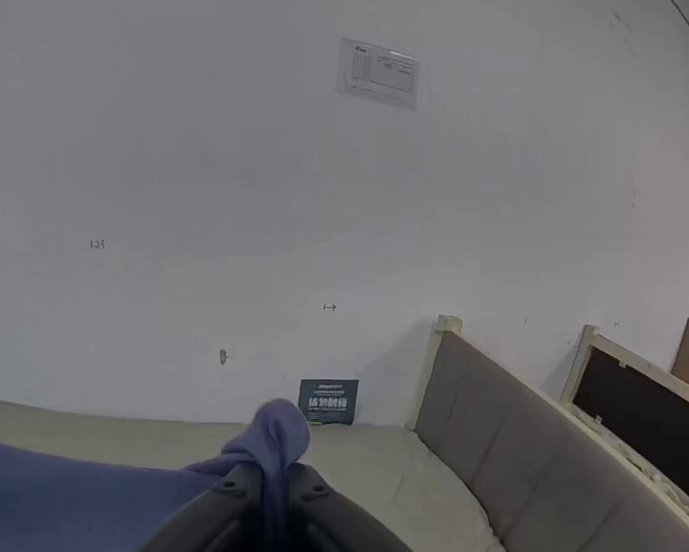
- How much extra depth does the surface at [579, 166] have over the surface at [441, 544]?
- 22.6 inches
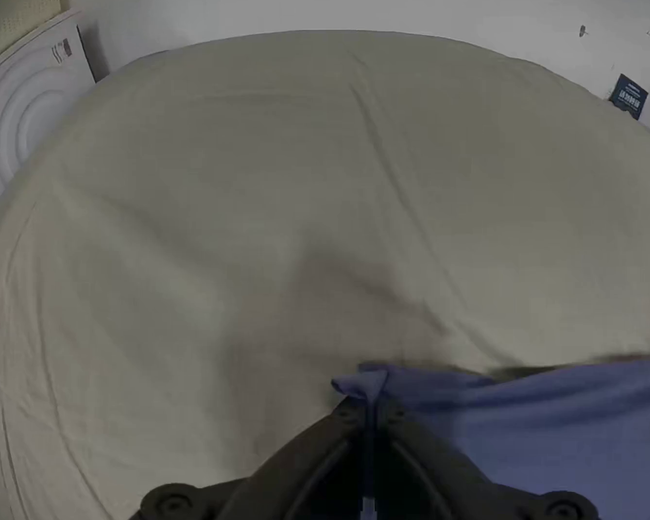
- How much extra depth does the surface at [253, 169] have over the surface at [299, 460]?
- 4.7 inches
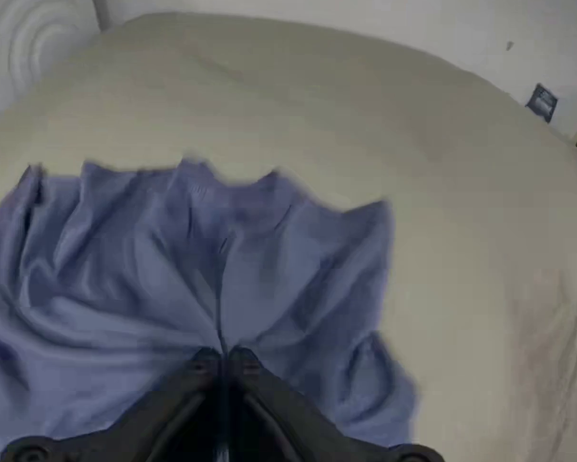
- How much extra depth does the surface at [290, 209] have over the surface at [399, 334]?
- 1.5 inches
